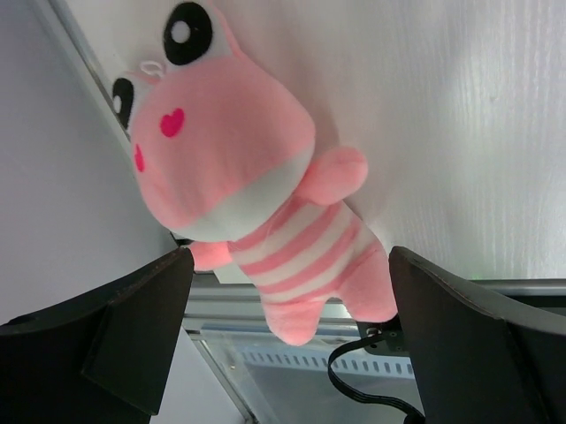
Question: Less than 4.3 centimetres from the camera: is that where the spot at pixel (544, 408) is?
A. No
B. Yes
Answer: A

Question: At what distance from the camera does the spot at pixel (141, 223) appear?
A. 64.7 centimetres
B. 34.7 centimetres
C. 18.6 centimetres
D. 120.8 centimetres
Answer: B

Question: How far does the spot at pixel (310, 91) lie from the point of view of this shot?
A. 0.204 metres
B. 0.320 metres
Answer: A

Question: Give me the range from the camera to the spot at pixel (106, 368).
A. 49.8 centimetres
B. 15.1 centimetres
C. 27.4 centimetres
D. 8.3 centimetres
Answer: D

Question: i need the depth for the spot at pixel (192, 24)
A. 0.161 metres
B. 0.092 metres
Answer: A

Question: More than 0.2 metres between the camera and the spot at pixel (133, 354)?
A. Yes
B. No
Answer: B

